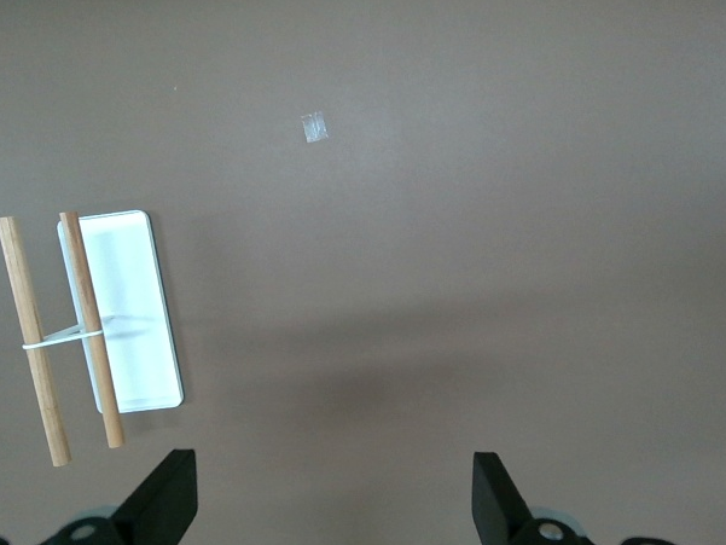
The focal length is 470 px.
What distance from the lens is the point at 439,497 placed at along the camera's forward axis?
1.914 ft

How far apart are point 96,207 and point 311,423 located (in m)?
0.36

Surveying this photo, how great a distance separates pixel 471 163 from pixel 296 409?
35.8 cm

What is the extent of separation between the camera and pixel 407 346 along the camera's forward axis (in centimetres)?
56.0

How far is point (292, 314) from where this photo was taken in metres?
0.56

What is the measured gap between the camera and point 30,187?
0.55 meters

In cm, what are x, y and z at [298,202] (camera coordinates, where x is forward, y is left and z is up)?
(54.1, 7.3, 8.0)

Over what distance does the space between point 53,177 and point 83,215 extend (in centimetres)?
5.5

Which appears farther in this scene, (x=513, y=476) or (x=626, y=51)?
(x=513, y=476)

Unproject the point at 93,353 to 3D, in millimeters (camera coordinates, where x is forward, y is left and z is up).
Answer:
(461, 267, -80)

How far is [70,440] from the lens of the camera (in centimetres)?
58.5

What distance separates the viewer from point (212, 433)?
0.58 metres

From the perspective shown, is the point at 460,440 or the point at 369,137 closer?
the point at 369,137

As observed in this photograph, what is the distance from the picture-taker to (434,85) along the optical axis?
522 millimetres

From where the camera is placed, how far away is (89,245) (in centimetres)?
55.1

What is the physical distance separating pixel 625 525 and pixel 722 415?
183mm

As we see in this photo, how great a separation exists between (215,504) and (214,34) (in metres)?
0.57

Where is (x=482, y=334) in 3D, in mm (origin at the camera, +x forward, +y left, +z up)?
(556, -143, -74)

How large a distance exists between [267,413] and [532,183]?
1.370ft

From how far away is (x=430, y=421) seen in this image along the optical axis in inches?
22.48
